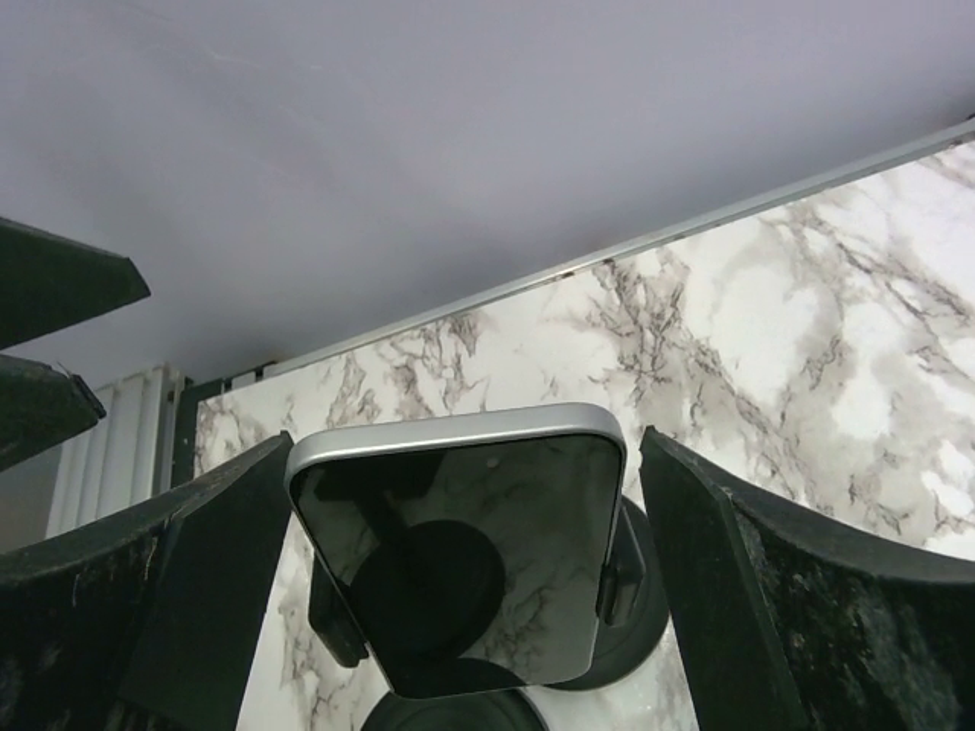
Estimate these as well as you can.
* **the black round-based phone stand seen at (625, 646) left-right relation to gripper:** Right
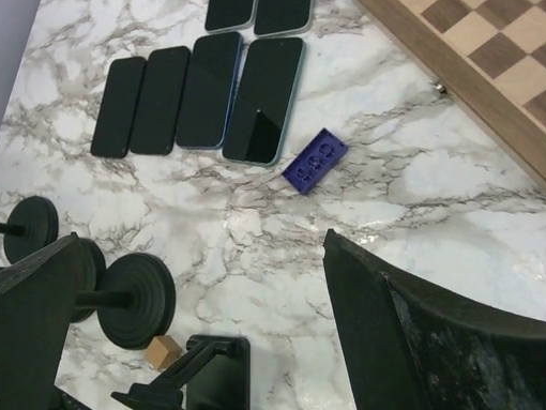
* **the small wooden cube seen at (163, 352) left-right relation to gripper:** Left
